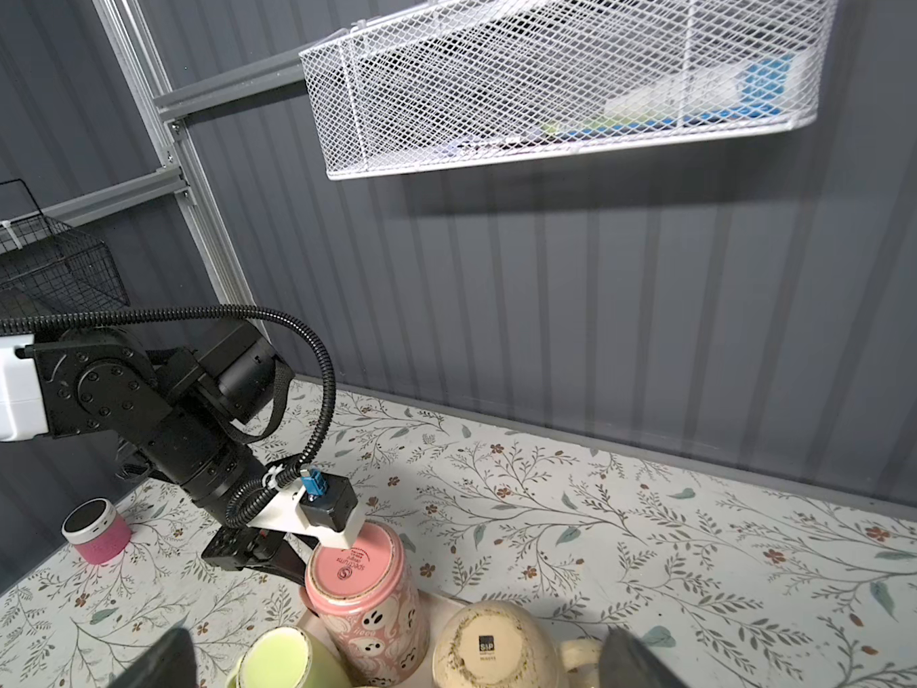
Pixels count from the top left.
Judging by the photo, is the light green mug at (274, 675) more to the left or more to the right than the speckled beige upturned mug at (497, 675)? Left
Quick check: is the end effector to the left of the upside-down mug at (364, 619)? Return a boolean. False
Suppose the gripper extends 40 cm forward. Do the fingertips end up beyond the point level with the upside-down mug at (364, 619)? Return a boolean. True
